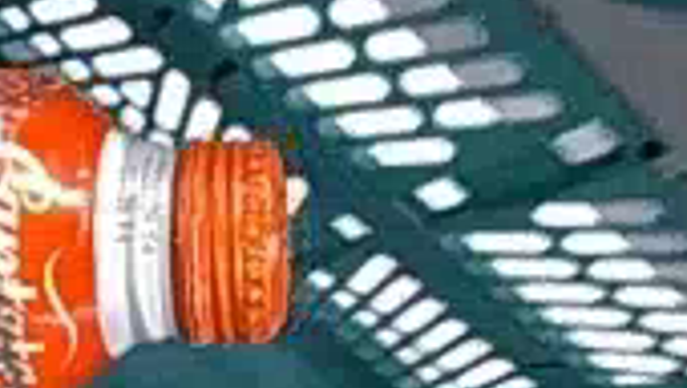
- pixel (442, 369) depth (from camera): 364 mm.
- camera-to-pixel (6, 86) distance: 141 mm.
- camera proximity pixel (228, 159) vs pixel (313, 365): Pixel (228, 159).
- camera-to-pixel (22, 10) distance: 293 mm.
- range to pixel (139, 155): 145 mm.
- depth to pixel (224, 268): 141 mm.
